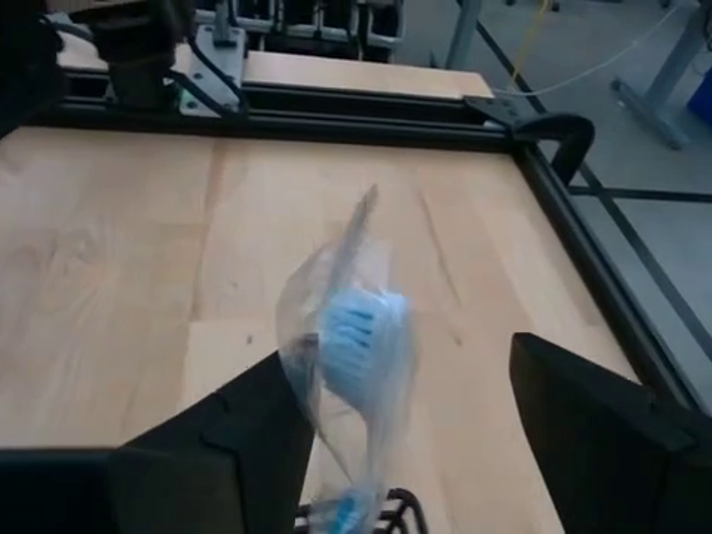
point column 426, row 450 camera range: 27 centimetres.
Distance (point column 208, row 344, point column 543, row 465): 24 centimetres.
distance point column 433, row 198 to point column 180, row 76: 25 centimetres.
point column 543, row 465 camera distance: 9 centimetres.
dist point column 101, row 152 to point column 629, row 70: 341 centimetres.
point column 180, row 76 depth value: 43 centimetres.
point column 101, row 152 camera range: 41 centimetres.
